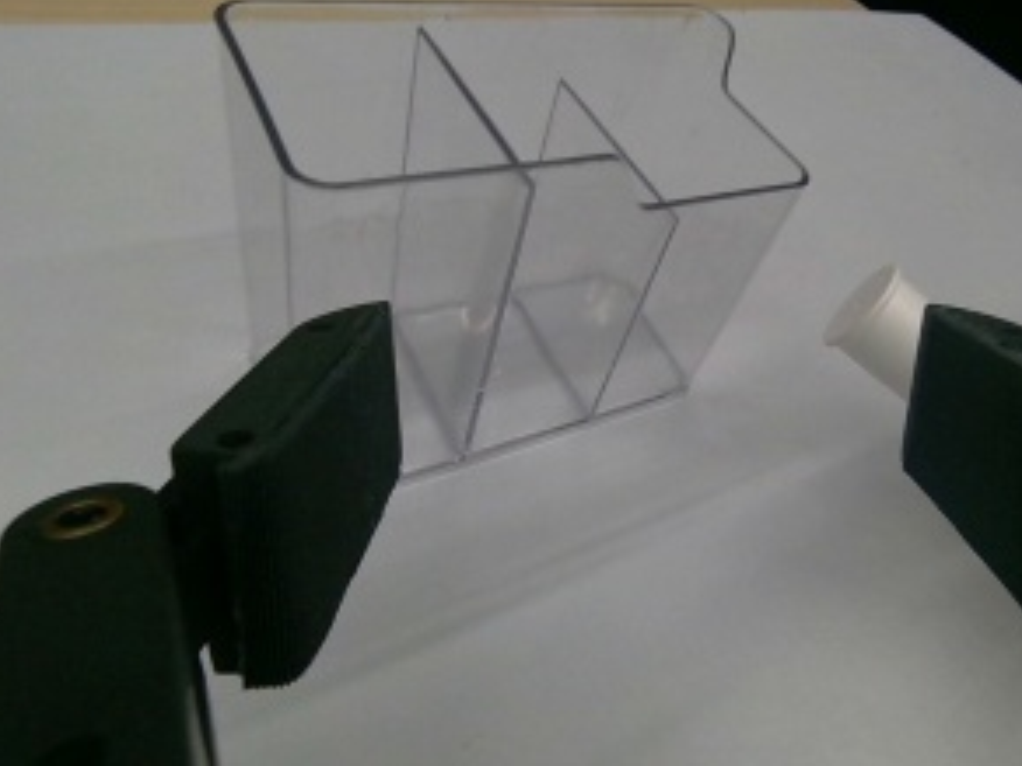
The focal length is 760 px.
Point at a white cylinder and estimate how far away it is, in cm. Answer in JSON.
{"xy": [880, 316], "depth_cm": 18.8}
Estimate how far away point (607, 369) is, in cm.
21.3
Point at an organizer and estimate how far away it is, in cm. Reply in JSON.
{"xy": [516, 176], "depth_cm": 13.8}
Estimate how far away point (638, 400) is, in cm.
24.2
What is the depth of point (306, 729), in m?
0.158
